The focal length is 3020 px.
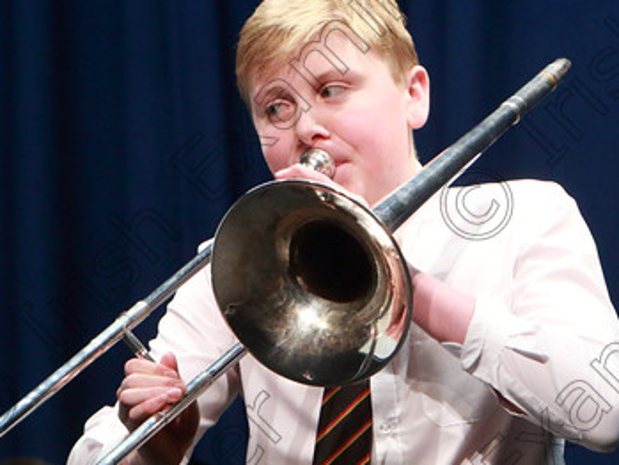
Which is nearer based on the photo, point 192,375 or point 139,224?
point 192,375

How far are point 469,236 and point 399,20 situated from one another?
493mm

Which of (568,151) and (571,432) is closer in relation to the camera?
(571,432)

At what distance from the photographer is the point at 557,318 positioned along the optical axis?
11.2ft

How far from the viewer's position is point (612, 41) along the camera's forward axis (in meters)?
7.30

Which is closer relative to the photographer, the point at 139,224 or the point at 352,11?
the point at 352,11

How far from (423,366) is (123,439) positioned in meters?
0.43

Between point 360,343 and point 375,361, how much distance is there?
50 mm

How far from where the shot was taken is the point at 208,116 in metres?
7.63

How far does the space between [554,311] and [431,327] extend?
0.17m

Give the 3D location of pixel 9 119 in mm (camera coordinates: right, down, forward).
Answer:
(-786, -295, 7908)

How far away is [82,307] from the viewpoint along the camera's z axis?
7.79 m

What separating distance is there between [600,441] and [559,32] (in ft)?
13.5

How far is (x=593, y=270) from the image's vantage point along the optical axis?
11.7ft

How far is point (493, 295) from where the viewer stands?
367 cm

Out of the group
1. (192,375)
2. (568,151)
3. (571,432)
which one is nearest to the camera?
(571,432)

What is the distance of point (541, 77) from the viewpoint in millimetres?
4095

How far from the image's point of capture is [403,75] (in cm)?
404

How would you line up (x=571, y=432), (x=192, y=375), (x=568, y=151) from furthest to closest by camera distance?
(x=568, y=151), (x=192, y=375), (x=571, y=432)

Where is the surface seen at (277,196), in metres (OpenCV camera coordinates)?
(-0.04, -0.04, 3.46)

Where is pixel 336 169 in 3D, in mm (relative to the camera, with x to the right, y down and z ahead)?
(34, -80, 3842)

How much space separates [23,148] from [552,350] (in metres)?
4.66

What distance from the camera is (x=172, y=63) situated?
7674mm
